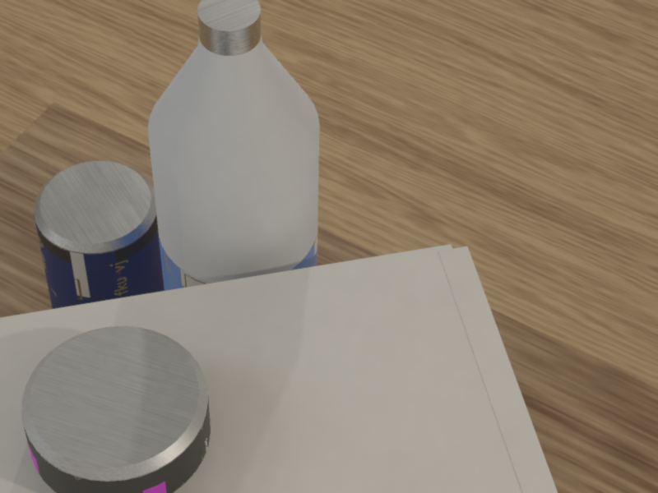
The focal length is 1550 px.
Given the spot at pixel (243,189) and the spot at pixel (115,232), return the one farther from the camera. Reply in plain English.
I'd go with the spot at pixel (115,232).
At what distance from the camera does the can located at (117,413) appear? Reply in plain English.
The can located at (117,413) sits about 702 mm away.
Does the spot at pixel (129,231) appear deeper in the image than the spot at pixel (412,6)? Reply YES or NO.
NO
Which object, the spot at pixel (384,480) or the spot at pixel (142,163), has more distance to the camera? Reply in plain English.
Looks like the spot at pixel (142,163).
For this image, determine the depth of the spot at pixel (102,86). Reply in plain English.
It's roughly 2009 mm from the lens.
